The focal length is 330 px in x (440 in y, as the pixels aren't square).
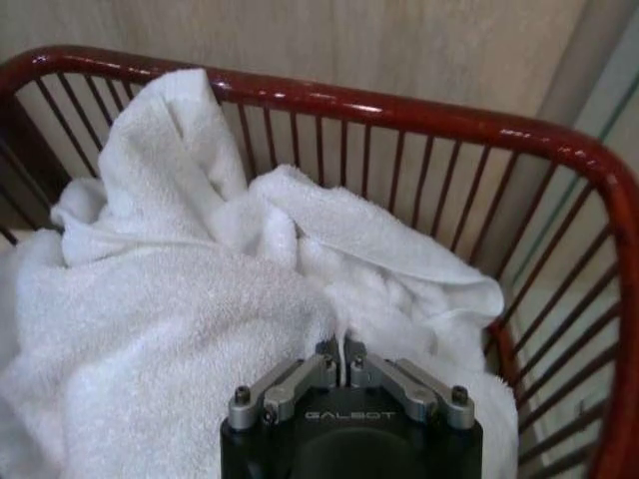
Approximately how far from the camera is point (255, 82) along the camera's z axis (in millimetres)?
217

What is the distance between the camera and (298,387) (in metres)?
0.14

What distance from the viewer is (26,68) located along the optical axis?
0.22m

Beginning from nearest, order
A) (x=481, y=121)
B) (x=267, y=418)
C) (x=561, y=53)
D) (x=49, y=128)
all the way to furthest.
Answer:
(x=267, y=418), (x=481, y=121), (x=561, y=53), (x=49, y=128)

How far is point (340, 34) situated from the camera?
257 mm

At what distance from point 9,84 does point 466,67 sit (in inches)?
13.28

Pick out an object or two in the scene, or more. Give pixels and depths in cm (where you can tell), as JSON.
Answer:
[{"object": "hamper", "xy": [420, 112], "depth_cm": 20.5}, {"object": "towel", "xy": [180, 299]}]

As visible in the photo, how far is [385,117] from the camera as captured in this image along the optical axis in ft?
0.68

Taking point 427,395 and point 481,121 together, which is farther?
point 481,121

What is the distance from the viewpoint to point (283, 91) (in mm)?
213

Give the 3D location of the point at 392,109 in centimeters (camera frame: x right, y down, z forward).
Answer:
(4.3, -6.5, 20.3)

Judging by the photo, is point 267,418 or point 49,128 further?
point 49,128

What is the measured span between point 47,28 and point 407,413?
356 millimetres

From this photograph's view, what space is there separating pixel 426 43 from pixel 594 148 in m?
0.14

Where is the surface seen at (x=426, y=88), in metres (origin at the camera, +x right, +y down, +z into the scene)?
(0.089, -0.103, 0.280)

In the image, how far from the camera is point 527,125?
0.603 feet

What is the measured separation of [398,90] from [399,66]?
1.6 centimetres

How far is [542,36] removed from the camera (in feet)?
0.80
